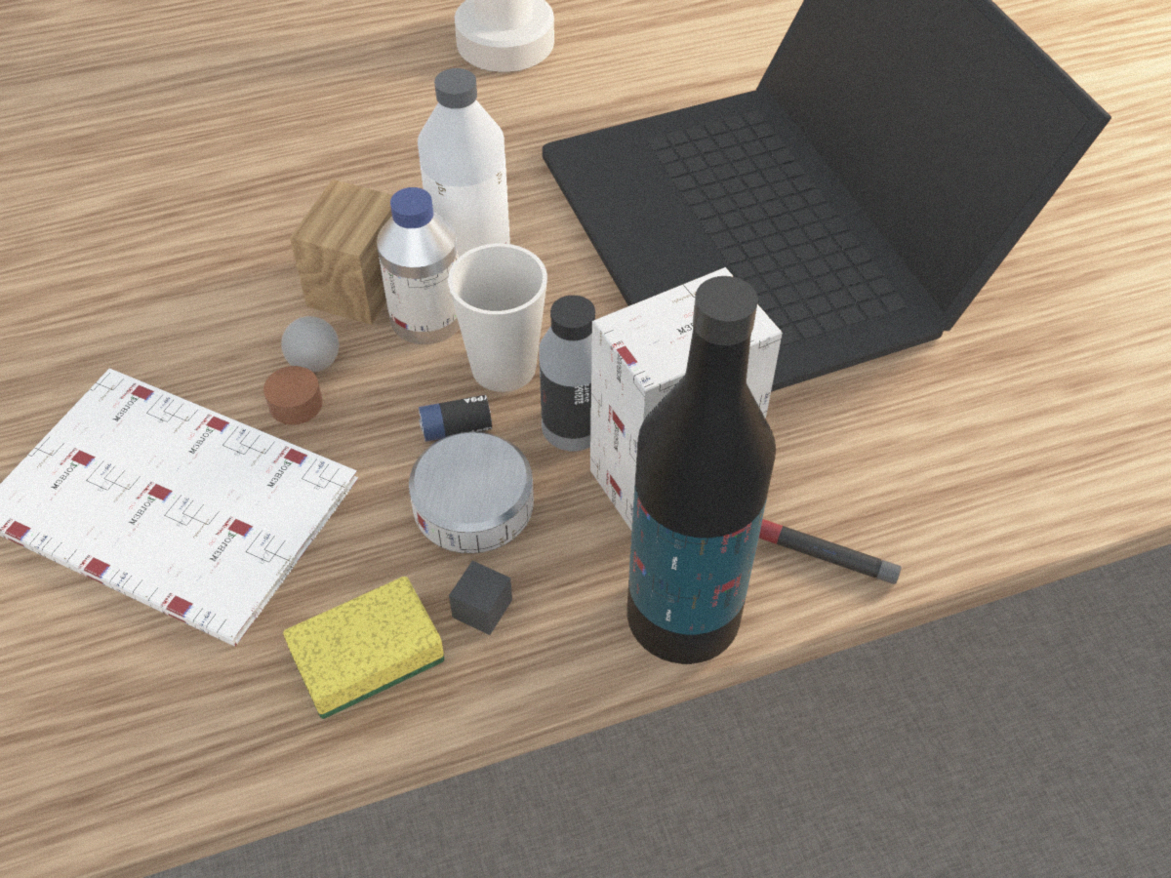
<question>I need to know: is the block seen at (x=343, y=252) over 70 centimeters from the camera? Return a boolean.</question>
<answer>true</answer>
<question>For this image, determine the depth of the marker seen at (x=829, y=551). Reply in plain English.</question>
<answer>Approximately 85.1 centimeters.</answer>
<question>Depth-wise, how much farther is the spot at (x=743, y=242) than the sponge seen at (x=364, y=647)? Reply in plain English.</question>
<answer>The gap is 24.8 centimeters.</answer>
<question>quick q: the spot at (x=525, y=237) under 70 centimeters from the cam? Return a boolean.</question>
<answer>false</answer>
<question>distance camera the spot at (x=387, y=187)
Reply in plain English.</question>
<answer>About 109.1 centimeters from the camera.</answer>
